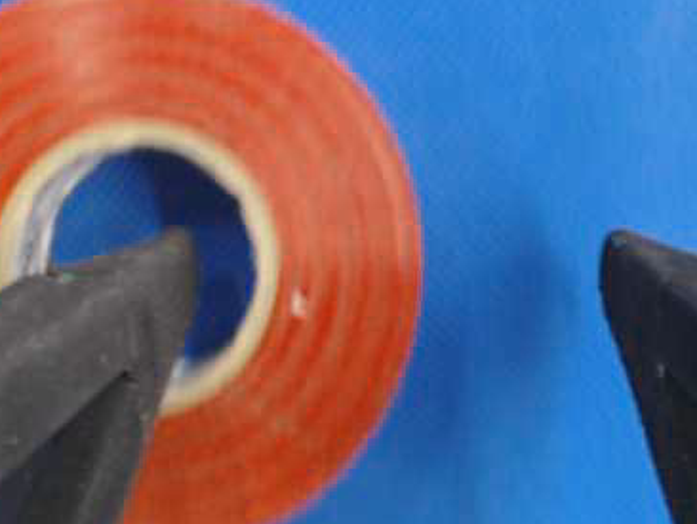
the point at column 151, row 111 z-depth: 15.4 cm
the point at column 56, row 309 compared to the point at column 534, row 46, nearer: The point at column 56, row 309
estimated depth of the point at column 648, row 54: 17.5 cm
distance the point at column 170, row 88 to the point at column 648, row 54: 7.0 cm
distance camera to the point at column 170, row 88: 15.4 cm
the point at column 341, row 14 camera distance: 17.3 cm
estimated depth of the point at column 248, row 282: 17.6 cm
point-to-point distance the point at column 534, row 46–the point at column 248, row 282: 5.4 cm
